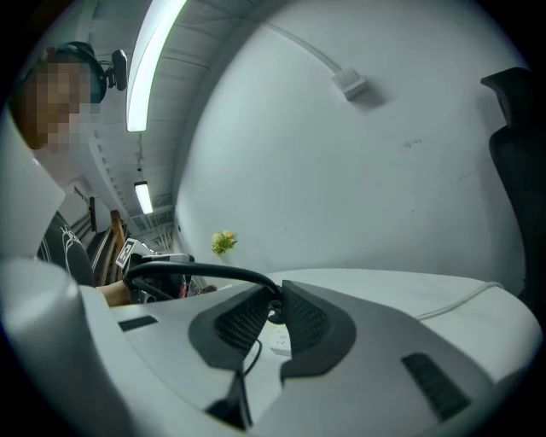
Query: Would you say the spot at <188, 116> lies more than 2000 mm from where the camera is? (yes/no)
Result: no
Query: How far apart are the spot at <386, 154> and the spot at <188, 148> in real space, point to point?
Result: roughly 1796 mm
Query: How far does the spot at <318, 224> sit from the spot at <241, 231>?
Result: roughly 581 mm
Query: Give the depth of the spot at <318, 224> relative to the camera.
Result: roughly 510 mm
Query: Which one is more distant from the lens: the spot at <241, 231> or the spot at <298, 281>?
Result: the spot at <241, 231>
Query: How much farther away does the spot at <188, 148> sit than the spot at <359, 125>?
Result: roughly 955 mm
